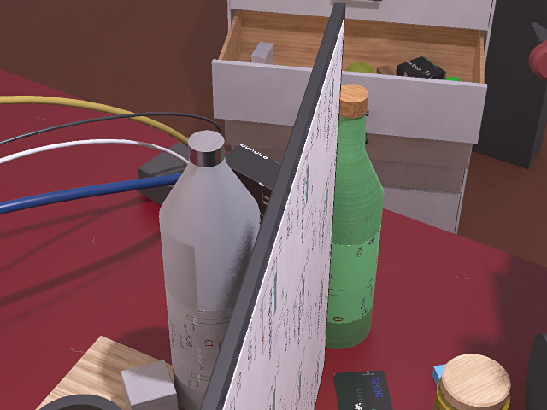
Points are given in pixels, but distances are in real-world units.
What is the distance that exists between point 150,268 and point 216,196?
1.135 ft

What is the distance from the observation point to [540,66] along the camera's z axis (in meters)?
0.972

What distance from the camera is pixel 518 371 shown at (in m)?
1.045

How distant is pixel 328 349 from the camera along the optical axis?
1067 millimetres

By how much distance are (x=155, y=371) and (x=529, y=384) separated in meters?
0.356

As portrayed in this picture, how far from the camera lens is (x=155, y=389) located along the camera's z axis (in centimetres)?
96.7

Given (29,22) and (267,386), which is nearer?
(267,386)

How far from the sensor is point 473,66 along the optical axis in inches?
90.59

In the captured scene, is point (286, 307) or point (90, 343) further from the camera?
point (90, 343)

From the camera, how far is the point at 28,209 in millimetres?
1239

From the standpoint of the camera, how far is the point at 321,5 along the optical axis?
2175 millimetres

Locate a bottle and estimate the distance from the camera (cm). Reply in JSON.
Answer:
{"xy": [353, 227], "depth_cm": 95.6}

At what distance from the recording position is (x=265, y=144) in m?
2.317

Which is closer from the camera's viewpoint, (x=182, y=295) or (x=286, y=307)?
(x=286, y=307)

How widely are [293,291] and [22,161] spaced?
77.7 cm

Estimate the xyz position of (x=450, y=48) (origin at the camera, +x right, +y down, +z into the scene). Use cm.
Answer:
(40.4, -35.7, 228.0)

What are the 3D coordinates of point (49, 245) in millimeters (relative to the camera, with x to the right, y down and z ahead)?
(-265, 48, 1189)

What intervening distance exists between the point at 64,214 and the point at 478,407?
59.2 cm
